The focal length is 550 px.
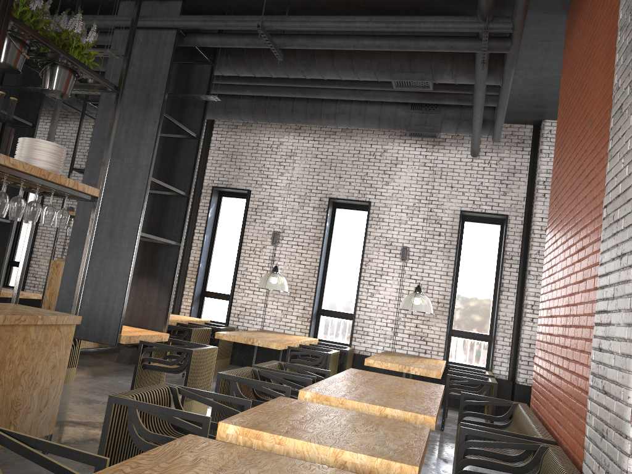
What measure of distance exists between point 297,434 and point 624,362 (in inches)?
62.1

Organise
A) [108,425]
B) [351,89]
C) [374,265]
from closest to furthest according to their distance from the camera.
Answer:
[108,425]
[351,89]
[374,265]

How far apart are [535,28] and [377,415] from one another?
5.05m

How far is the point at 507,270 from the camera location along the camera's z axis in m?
9.30

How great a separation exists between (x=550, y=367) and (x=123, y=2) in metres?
6.04

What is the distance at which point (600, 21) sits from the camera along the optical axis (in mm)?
4177

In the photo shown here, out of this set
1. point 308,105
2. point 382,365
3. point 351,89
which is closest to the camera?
point 382,365

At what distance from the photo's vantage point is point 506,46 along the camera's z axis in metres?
5.52

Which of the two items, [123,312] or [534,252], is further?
[534,252]

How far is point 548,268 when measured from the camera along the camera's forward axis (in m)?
5.43

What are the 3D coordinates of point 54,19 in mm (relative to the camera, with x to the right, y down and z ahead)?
(-1957, -1545, 4098)

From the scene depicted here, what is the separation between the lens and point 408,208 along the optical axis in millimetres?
9909

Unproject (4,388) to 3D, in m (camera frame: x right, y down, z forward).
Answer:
(-2.05, 1.07, 3.59)

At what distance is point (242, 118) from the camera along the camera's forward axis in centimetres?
942

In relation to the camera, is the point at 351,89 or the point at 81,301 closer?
the point at 81,301

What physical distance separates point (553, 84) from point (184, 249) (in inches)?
282

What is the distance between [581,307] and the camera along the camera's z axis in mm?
3710

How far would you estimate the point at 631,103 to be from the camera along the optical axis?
2.91m

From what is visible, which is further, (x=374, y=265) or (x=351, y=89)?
(x=374, y=265)

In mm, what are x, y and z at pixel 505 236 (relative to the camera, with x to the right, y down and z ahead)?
(3228, 175, 9339)

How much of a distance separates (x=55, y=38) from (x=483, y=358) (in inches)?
320

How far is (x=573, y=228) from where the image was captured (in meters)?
4.34

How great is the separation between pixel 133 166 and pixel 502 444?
15.1ft
